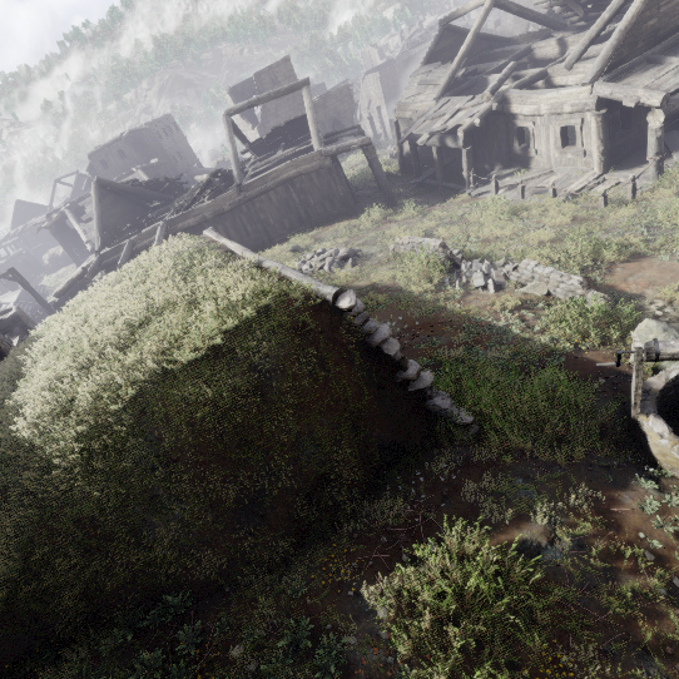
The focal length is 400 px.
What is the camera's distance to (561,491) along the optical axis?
216 inches

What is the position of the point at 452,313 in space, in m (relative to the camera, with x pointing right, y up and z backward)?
(2.88, 0.63, -10.45)

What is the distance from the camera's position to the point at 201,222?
21672 millimetres

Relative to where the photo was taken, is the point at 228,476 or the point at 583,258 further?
the point at 583,258

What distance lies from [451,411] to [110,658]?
5518 millimetres

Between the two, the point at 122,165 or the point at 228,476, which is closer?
the point at 228,476

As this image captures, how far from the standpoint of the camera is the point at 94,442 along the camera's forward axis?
5107 mm

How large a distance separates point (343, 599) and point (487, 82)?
25.4 metres

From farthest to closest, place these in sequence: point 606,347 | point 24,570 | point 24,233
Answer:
point 24,233 > point 606,347 > point 24,570

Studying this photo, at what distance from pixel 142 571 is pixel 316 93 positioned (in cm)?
9240

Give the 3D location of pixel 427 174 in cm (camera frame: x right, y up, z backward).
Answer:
(494, 925, -2345)

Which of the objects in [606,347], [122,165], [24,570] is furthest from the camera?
[122,165]

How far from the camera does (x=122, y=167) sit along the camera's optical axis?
142ft

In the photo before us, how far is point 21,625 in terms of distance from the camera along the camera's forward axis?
4.64m

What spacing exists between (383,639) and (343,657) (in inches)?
18.7

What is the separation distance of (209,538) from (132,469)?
137 cm

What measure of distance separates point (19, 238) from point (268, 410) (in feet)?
223

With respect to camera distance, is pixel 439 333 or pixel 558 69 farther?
pixel 558 69

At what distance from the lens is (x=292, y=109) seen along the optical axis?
137ft

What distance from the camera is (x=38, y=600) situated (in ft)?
15.2

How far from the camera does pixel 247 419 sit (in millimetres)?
5429

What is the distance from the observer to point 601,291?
984cm

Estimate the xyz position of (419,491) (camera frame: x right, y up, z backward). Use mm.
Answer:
(1163, -2253, -5861)
